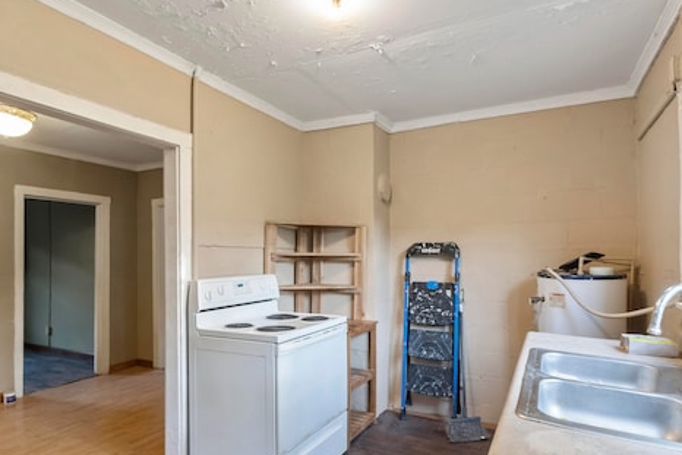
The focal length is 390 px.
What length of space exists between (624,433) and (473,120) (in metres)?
2.63

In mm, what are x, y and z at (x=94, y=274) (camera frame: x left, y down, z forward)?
(2843, 562, 4578)

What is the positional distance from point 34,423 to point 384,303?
2883 millimetres

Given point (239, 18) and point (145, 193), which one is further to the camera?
point (145, 193)

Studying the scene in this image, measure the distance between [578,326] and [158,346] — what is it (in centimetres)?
423

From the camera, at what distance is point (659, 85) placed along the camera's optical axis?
2071 millimetres

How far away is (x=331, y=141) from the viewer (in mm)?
3321

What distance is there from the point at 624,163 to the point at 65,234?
5.91m

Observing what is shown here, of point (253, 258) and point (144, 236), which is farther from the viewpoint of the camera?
point (144, 236)

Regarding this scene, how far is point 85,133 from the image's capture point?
3.51m

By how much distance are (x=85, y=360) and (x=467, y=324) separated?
4.59 m

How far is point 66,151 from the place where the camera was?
4.06 m

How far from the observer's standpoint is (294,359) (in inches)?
80.1

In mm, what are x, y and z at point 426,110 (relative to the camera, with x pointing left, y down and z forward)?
(-660, -879, 3078)

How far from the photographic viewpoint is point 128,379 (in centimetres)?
409

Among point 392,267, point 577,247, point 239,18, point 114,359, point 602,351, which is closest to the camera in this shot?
point 602,351

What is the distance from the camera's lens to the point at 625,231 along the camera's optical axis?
2.61 m

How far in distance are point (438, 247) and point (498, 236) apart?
45cm

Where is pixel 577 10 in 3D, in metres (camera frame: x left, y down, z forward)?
(-1.08, -0.97, 1.86)

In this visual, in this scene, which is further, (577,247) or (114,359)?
(114,359)

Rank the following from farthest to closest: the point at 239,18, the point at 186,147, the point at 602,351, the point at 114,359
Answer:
the point at 114,359, the point at 186,147, the point at 239,18, the point at 602,351

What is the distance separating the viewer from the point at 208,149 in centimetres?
244

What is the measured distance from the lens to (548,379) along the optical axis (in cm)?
125
